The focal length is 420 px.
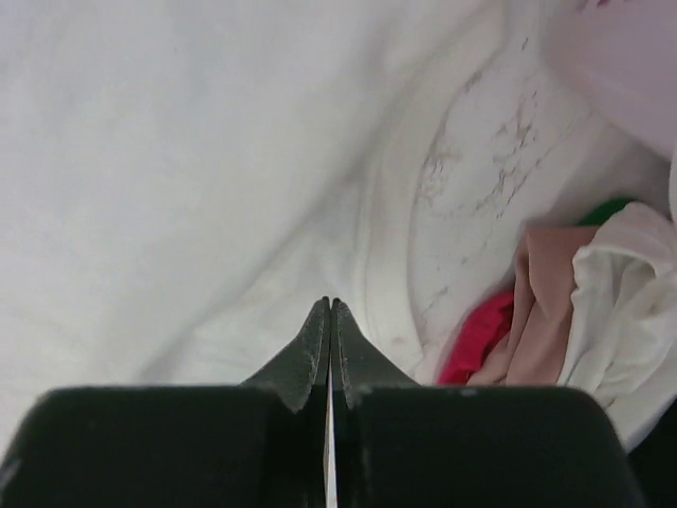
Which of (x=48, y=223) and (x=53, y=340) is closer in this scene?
(x=48, y=223)

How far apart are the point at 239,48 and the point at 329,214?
0.236 feet

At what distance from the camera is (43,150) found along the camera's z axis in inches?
5.66

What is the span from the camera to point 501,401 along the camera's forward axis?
3.3 centimetres

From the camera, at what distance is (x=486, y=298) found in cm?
22.4

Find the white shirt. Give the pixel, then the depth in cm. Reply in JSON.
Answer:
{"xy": [159, 159], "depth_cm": 15.3}

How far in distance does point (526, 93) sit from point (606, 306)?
10.4cm

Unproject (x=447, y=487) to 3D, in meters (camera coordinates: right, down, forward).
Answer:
(0.008, 0.017, 0.029)

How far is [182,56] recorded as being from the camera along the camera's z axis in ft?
0.46

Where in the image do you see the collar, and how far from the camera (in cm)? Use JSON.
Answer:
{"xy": [389, 265], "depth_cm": 19.7}

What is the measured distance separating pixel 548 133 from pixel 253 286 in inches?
5.88

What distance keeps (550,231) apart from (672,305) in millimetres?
59

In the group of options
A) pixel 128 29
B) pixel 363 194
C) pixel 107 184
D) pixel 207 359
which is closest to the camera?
pixel 128 29

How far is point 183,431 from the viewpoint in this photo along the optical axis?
32 mm

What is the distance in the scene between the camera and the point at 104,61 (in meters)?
0.14

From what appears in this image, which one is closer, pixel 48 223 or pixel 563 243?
pixel 48 223

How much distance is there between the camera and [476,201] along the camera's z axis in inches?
7.56

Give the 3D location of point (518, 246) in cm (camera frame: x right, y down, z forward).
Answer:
(9.3, -0.5, 21.0)

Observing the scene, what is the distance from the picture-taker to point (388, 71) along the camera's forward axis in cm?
15.5
